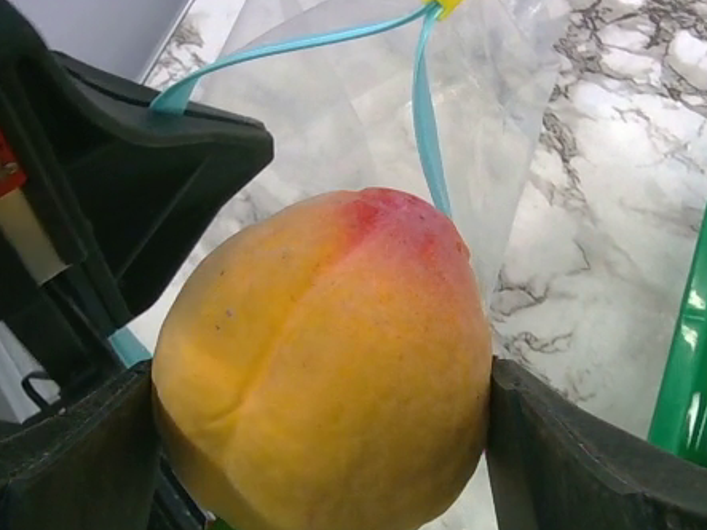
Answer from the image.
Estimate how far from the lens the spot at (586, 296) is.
31.8 cm
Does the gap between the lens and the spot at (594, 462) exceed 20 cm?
no
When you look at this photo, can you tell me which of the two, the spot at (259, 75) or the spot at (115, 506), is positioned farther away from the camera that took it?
the spot at (259, 75)
